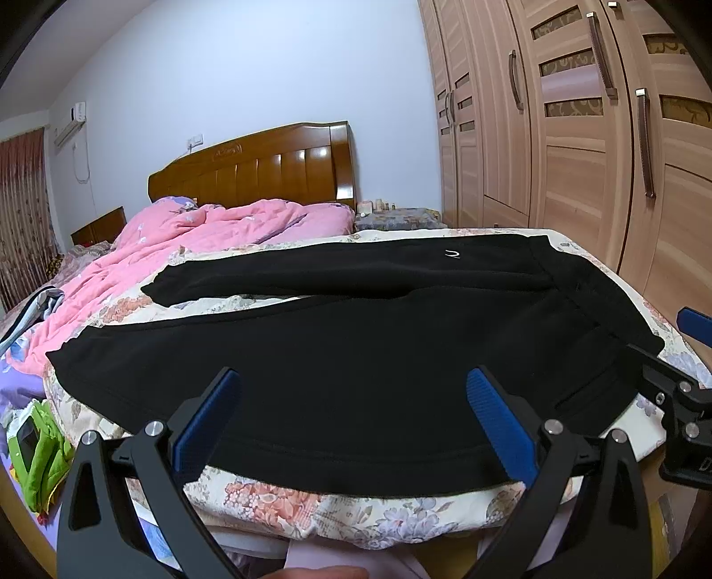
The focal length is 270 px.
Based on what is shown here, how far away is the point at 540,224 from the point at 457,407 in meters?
0.69

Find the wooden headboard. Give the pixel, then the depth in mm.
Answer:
(254, 169), 1669 mm

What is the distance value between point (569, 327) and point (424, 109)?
181.2 cm

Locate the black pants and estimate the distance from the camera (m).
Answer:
[356,356], 0.256 m

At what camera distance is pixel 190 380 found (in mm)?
242

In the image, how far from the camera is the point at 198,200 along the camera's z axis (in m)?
1.75

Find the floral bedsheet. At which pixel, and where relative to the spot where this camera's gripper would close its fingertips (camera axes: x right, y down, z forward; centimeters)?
(312, 503), offset (-3.0, 11.3, 2.0)

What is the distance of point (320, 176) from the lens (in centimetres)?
164.8

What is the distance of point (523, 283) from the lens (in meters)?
0.31

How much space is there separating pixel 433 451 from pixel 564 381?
13.5 centimetres

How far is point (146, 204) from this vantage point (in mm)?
1942

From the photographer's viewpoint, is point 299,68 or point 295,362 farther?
point 299,68

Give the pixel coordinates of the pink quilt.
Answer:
[200,232]

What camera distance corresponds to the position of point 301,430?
0.20 m

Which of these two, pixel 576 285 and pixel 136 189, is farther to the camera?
pixel 136 189

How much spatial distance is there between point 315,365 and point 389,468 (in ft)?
0.40

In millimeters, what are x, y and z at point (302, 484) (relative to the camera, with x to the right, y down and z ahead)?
(-38, 137, 160)

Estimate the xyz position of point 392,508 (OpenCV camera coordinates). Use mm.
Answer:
(25, 144, 142)

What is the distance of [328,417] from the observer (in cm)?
20.3

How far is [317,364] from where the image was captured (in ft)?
0.83

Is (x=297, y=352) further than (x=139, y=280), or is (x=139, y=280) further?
(x=139, y=280)
